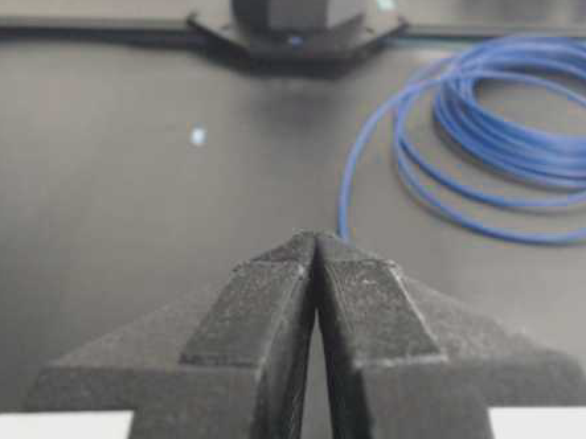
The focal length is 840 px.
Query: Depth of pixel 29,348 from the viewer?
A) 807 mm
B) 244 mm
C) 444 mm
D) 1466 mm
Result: C)
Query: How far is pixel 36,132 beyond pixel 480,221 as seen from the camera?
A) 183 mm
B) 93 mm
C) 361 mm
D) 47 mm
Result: B)
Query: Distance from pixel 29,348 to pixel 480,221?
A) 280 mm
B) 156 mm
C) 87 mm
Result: A)
